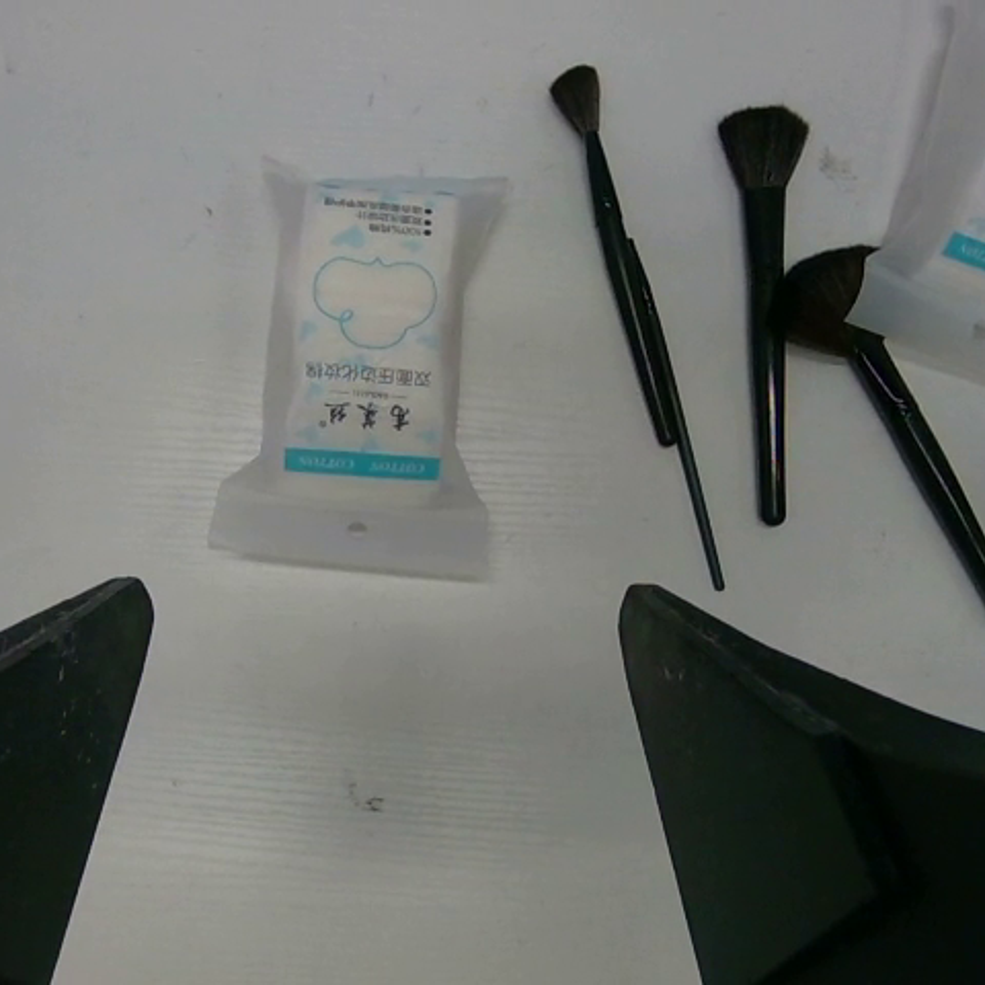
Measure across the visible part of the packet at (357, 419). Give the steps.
Real size ≈ 16.0 cm
Edges: (346, 565), (377, 180)
Apparent size = sqrt((377 - 346)^2 + (565 - 180)^2) = 386 px
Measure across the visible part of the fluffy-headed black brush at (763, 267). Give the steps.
Real size ≈ 18.7 cm
Edges: (763, 107), (763, 522)
Apparent size = 522 - 107 = 415 px
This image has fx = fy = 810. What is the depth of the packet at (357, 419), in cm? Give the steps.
Depth = focal length * real size / apparent size = 810 * 16.0 / 386 = 33.6 cm
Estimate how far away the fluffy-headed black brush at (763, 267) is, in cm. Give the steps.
Depth = focal length * real size / apparent size = 810 * 18.7 / 415 = 36.5 cm
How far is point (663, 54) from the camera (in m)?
0.37
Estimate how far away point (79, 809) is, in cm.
12.1
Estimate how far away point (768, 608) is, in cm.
35.1
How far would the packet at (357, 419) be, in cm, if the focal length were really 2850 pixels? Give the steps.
Depth = focal length * real size / apparent size = 2850 * 16.0 / 386 = 118.1 cm
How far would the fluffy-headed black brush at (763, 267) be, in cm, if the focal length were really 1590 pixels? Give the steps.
Depth = focal length * real size / apparent size = 1590 * 18.7 / 415 = 71.6 cm
